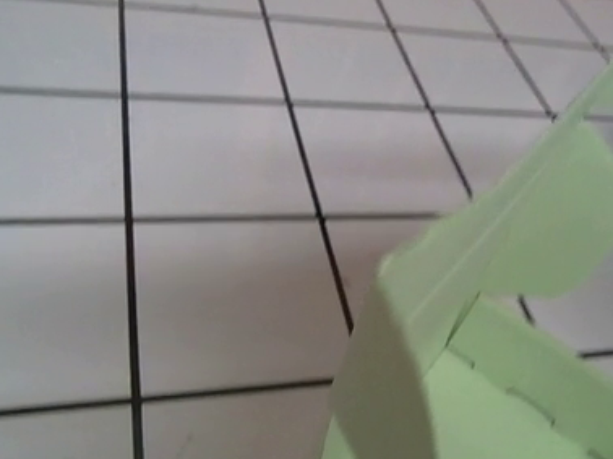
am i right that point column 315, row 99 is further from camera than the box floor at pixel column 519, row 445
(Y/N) Y.
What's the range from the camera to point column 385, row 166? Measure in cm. 39.3
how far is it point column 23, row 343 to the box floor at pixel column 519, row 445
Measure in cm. 21.9
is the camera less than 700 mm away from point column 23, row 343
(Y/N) Y.
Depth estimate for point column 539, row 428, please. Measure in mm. 285
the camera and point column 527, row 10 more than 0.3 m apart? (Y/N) Y.
